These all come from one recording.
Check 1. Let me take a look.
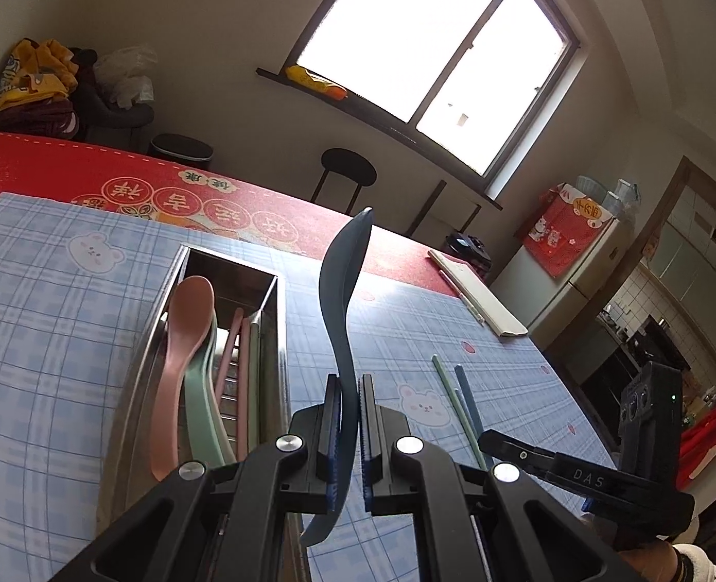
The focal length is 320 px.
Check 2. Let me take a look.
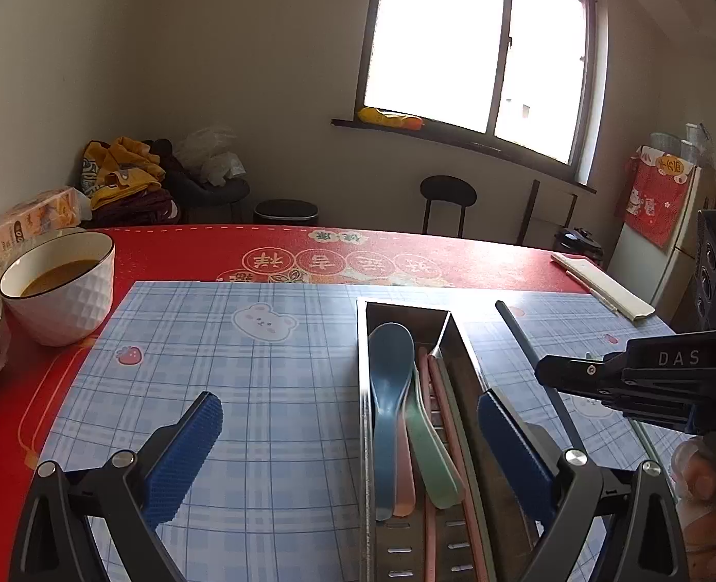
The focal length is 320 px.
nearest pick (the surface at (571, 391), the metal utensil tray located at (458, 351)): The surface at (571, 391)
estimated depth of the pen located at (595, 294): 495 millimeters
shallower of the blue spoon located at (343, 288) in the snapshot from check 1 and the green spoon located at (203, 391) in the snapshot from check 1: The blue spoon
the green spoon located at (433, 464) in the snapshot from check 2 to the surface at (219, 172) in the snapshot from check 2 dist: 977 millimeters
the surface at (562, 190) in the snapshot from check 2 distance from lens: 1421 millimeters
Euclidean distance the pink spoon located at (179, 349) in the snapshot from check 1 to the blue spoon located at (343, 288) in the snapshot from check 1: 136 millimeters
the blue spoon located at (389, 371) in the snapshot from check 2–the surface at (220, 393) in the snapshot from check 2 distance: 130 millimeters
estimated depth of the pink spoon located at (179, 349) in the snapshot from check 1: 178 millimeters
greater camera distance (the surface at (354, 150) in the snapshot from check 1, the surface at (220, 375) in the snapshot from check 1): The surface at (354, 150) in the snapshot from check 1
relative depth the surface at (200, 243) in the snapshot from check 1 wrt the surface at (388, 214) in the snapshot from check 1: -1245 millimeters
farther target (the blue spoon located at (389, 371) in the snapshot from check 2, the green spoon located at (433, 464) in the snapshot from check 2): The blue spoon
